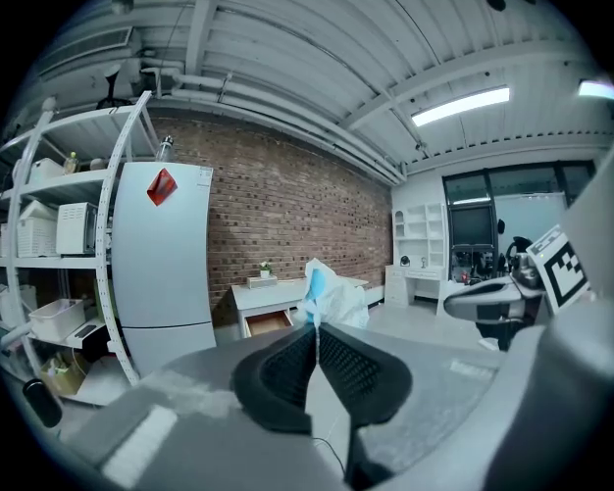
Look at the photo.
Say the depth of the white desk near (x=252, y=294).
a. 1.03 m
b. 1.87 m
a. 1.03 m
Can you see whether the surface at (x=436, y=204) or the surface at (x=426, y=184) is farther from the camera?
a. the surface at (x=436, y=204)
b. the surface at (x=426, y=184)
b. the surface at (x=426, y=184)
Depth estimate for the surface at (x=419, y=234), please.
a. 10.92 m
b. 1.08 m
c. 2.33 m
d. 5.05 m
c. 2.33 m
If I'm looking through this camera, how far away is the surface at (x=298, y=187)?
a. 1.69 m
b. 2.81 m
a. 1.69 m
Work out how far the surface at (x=216, y=137) is from the camera's viewpoint.
a. 1.17 m
b. 2.46 m
a. 1.17 m
What's the camera depth reading for the surface at (x=242, y=280)?
a. 1.32 m
b. 0.80 m
c. 3.58 m
d. 2.18 m
a. 1.32 m
How far back from the lens is the surface at (x=359, y=261)?
a. 2.26 m
b. 5.72 m
c. 3.60 m
a. 2.26 m
how far the surface at (x=419, y=234) from the white desk near (x=252, y=294)
a. 2.85 m
b. 1.45 m
c. 0.74 m
d. 0.38 m
a. 2.85 m
